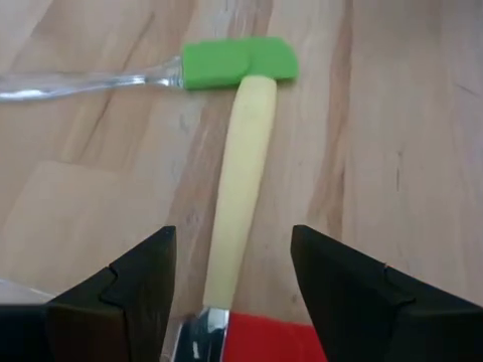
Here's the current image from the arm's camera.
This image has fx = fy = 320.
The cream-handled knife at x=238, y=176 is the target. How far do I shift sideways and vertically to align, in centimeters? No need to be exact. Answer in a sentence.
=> 1 cm right and 1 cm up should do it.
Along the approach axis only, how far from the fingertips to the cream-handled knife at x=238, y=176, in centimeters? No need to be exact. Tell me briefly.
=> Something like 3 cm.
